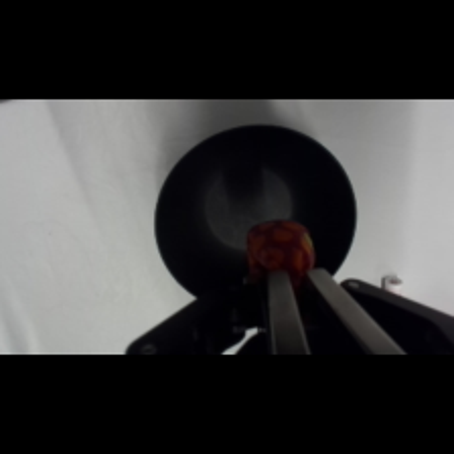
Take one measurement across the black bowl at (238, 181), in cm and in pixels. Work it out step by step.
Actual size ≈ 16.5 cm
Edge pixels: (156, 221), (350, 191)
Size in the image = √((350 - 156)² + (221 - 191)²) = 196 px
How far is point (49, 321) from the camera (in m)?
0.318
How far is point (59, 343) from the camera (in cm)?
33.1
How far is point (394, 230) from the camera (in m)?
0.279
